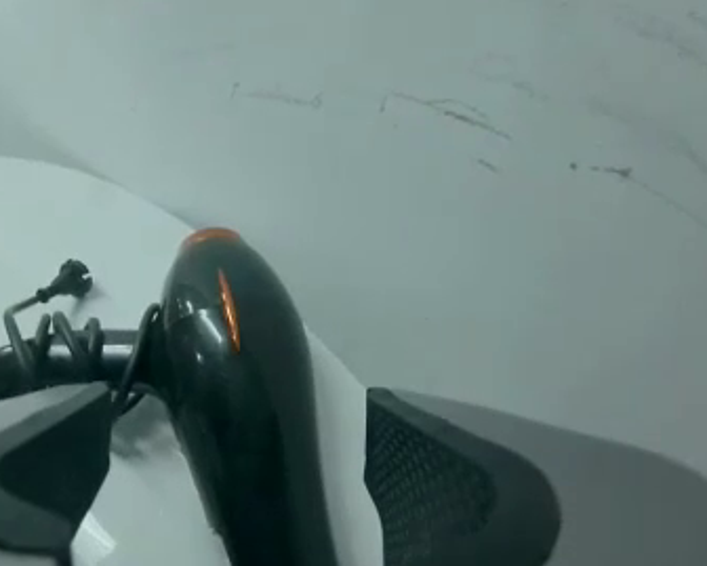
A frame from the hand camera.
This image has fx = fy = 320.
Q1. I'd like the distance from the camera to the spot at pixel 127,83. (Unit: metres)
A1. Around 0.265 metres.

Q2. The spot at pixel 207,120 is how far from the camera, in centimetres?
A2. Around 26.6 centimetres.

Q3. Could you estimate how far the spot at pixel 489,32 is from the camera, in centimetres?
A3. Its depth is about 17.2 centimetres.

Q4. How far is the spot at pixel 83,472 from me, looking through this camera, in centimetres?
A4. It's 5.4 centimetres away.

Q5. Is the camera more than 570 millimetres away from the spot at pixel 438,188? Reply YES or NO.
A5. NO

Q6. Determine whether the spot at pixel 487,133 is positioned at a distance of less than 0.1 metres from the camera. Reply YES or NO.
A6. NO

